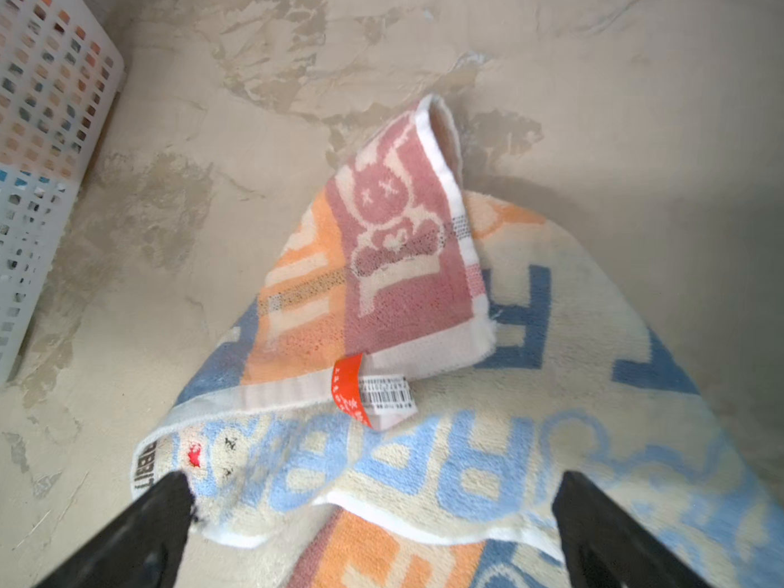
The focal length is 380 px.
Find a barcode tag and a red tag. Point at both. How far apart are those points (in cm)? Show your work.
Barcode tag: at (385, 390), depth ~ 14.9 cm
Red tag: at (344, 373), depth ~ 16.0 cm
Difference across the image ~ 1.8 cm
Depth difference = 16.0 - 14.9 = 1.1 cm
Total distance = sqrt(difference across the image**2 + depth difference**2) = sqrt(1.8**2 + 1.1**2) = 2.1 cm
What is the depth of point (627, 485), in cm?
15.0
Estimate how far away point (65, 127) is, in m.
0.29
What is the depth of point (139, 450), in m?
0.22
